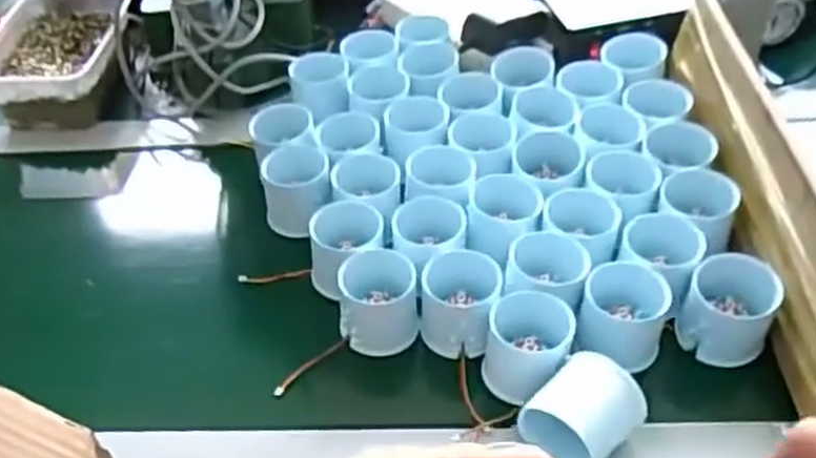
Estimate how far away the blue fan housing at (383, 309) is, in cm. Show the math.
Edge pixels: (378, 248), (378, 357)
Physical span ≈ 7.4 cm
Span in the image = 357 - 248 = 109 px
Focal length ≈ 830 px
Depth = focal length × physical span / span in the image = 830 × 7.4 / 109 = 56.3 cm
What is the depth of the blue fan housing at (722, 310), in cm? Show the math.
Edge pixels: (751, 255), (706, 365)
Physical span ≈ 7.6 cm
Span in the image = √((751 - 706)² + (365 - 255)²) = 119 px
Depth = focal length × physical span / span in the image = 830 × 7.6 / 119 = 53.0 cm
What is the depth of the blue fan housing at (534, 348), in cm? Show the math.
Edge pixels: (521, 290), (521, 406)
Physical span ≈ 7.3 cm
Span in the image = 406 - 290 = 116 px
Depth = focal length × physical span / span in the image = 830 × 7.3 / 116 = 52.2 cm
